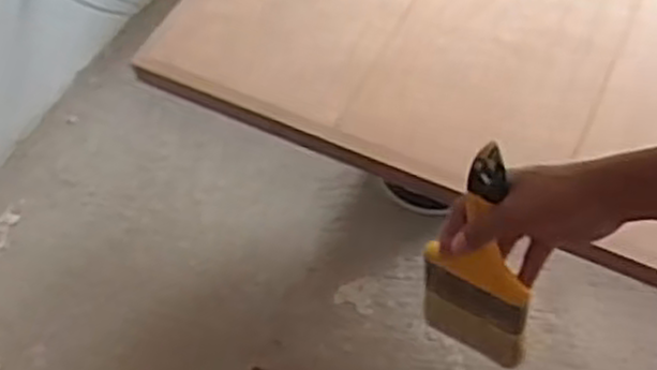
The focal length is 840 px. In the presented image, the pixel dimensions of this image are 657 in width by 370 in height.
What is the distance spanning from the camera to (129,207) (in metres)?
1.838

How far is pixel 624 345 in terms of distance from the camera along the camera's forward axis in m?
1.582

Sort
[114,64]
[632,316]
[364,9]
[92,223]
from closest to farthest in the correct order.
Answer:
[364,9] → [632,316] → [92,223] → [114,64]

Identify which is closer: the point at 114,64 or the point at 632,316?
the point at 632,316

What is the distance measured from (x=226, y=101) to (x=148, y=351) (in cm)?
69.0

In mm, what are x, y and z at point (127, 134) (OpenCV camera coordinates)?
(-463, -117, 1954)

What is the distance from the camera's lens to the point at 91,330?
5.515ft

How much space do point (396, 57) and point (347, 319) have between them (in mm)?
655

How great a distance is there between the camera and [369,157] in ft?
3.570

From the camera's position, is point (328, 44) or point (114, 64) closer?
point (328, 44)

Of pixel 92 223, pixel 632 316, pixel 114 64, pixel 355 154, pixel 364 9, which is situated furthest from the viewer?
pixel 114 64

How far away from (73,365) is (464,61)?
38.63 inches

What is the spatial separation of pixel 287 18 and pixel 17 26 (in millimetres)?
918

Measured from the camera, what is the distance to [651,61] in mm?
1082

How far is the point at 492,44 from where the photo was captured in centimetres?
118.0

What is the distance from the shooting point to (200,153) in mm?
1866

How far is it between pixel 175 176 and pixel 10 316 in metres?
0.433

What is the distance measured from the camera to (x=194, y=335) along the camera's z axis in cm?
165.8

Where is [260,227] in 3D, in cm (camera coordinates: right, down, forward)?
(-14.2, 9.0, 178.1)

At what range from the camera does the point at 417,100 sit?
1.149 metres

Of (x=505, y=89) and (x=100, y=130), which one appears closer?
(x=505, y=89)

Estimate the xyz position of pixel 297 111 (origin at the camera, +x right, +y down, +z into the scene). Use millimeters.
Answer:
(-42, -101, 1148)

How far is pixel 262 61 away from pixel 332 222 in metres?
0.665
